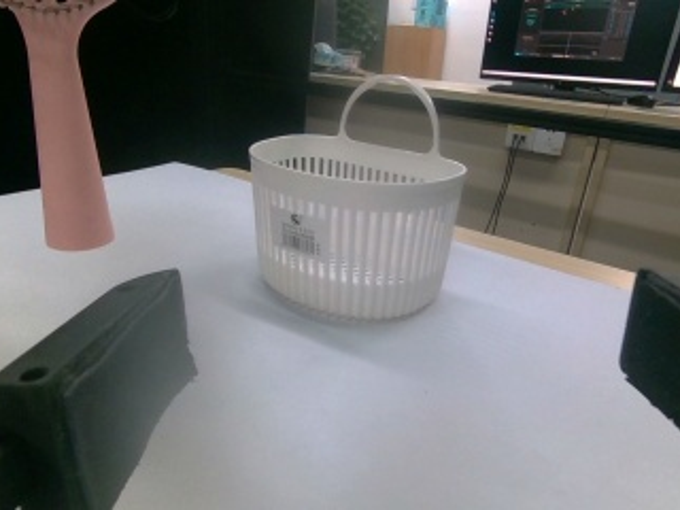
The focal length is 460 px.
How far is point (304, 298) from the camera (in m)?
0.322
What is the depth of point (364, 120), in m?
1.678
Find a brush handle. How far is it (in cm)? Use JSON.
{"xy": [66, 139], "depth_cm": 20.9}
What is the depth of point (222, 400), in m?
0.243
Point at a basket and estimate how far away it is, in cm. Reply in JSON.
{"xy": [358, 226], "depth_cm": 28.5}
